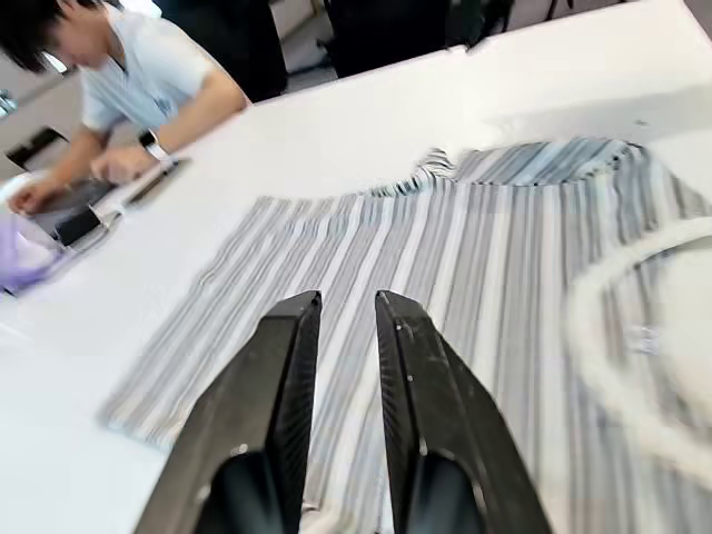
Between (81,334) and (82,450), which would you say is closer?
(82,450)

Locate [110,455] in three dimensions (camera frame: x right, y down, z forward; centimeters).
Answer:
(-20.1, 13.7, 27.1)

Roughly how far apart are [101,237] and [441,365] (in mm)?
689

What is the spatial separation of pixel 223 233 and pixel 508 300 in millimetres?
368

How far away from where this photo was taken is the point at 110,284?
45.8 cm

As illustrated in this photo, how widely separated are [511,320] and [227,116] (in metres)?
0.797

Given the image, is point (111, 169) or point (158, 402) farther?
point (111, 169)

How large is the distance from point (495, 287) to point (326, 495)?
6.97 inches

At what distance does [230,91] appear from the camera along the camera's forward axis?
0.777 meters

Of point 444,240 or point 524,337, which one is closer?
point 524,337

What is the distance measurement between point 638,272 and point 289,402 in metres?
0.250

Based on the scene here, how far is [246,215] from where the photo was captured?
18.14 inches

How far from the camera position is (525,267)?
0.817 feet

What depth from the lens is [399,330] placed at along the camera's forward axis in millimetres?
72

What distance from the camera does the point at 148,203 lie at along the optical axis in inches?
23.86

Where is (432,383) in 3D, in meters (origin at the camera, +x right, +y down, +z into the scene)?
(0.013, 0.018, 0.062)

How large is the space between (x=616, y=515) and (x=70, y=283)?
0.655m

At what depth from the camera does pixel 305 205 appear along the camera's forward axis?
427 millimetres

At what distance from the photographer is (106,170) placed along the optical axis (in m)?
0.739

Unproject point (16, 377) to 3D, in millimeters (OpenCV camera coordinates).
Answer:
(-403, 109, 390)

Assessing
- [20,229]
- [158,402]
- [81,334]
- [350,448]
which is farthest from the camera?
[20,229]

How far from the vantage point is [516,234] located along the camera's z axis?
0.273 meters

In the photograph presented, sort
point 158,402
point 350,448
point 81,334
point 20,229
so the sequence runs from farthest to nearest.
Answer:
point 20,229 → point 81,334 → point 158,402 → point 350,448
